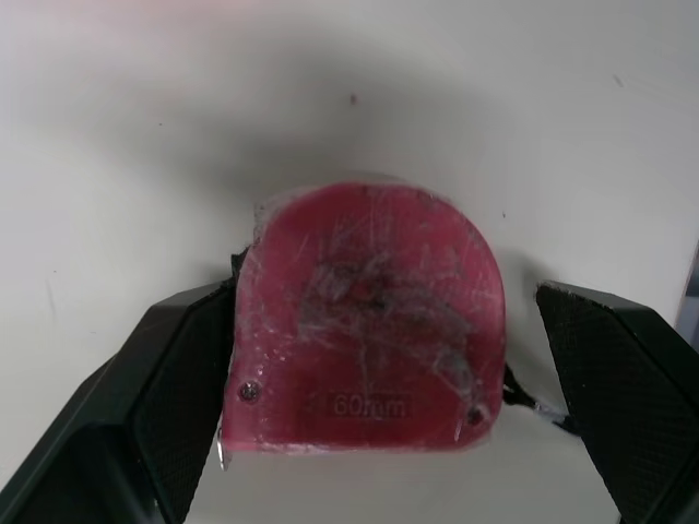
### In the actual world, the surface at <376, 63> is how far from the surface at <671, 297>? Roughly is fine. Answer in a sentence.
That's roughly 4 inches.

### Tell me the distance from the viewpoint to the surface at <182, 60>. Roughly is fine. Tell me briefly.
Estimated at 4 inches.

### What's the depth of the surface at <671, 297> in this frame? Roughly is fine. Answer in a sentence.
It's roughly 4 inches from the lens.

